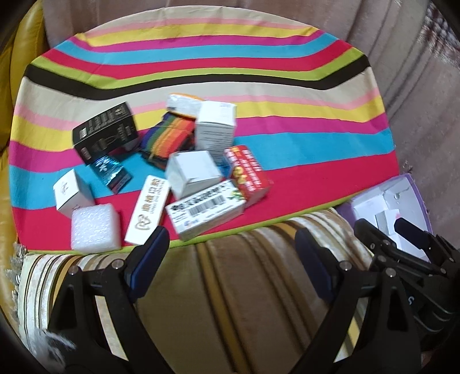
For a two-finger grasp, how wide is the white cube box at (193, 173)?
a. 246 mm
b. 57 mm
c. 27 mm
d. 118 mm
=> b
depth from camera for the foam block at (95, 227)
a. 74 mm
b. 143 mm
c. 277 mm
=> b
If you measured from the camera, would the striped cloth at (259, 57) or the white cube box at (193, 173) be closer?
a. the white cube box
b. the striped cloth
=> a
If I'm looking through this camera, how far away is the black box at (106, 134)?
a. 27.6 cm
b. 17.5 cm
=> b
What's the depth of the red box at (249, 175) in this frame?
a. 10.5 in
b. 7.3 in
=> b
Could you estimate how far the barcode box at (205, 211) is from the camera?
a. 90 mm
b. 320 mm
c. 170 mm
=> c
